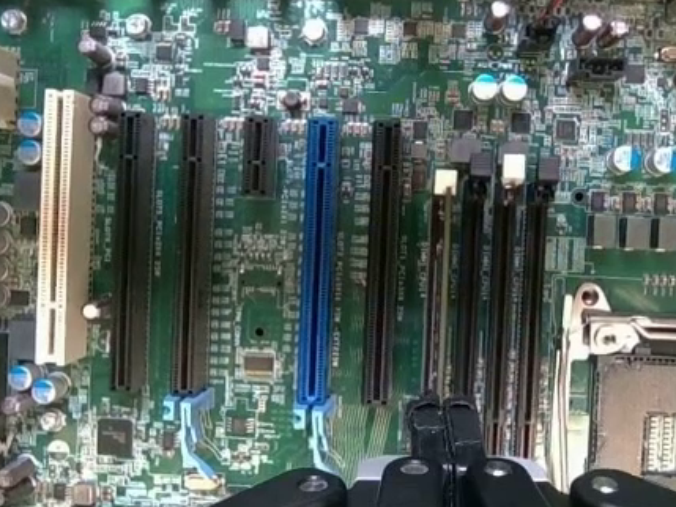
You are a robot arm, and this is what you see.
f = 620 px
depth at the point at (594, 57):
7.2 inches
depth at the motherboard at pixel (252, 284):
8.1 inches
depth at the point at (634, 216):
7.4 inches
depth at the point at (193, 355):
8.0 inches
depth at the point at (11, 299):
8.5 inches
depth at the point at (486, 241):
7.7 inches
